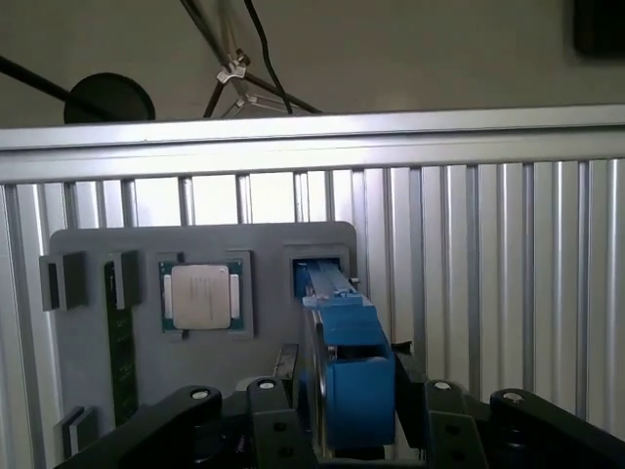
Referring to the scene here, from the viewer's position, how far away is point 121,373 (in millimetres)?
250

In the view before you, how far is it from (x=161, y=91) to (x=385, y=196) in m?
0.96

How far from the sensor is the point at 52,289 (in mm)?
239

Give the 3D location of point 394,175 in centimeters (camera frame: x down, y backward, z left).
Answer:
(-4.6, -27.3, -5.8)

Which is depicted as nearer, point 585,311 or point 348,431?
point 348,431

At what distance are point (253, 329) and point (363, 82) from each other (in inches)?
36.96

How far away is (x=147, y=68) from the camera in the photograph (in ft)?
3.40

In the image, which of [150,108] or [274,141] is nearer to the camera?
[274,141]

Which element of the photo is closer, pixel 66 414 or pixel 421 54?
pixel 66 414

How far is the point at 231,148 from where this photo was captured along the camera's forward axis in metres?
0.27

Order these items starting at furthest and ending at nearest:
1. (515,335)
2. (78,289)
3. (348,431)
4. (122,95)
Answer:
(122,95) → (515,335) → (78,289) → (348,431)

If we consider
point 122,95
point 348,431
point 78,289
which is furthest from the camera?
point 122,95

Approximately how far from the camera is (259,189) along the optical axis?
270 mm

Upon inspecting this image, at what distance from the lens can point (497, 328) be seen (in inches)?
10.97

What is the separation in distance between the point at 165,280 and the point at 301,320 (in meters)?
0.09

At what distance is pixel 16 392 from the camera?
26.7cm

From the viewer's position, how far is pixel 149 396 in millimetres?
264

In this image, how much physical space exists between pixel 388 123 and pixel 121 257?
19.7 cm

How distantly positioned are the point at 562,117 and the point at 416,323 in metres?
0.18

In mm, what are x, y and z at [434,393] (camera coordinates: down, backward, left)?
(42, -106, -34)

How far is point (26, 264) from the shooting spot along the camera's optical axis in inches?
10.44

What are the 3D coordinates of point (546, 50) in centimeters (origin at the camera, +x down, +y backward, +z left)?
(-52.2, -105.2, -64.5)

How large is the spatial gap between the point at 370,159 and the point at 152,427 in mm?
221
